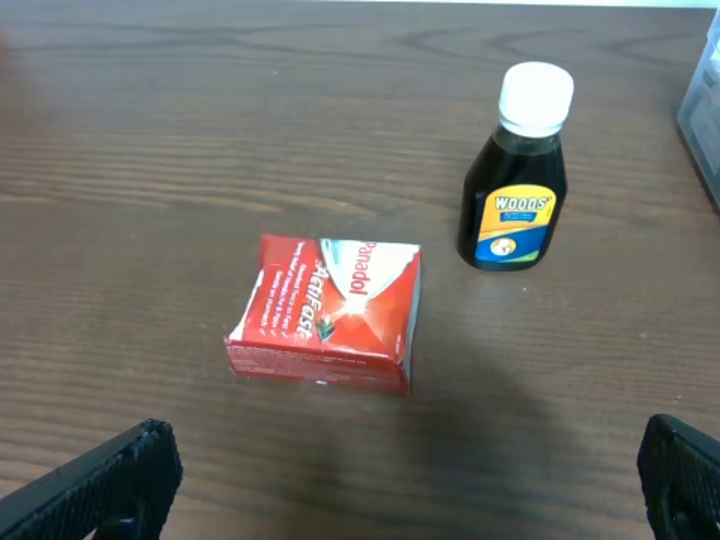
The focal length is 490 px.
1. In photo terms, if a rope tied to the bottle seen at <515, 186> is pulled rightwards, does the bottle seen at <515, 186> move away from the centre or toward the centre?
away from the centre
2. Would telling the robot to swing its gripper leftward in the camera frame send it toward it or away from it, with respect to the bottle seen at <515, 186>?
away from it
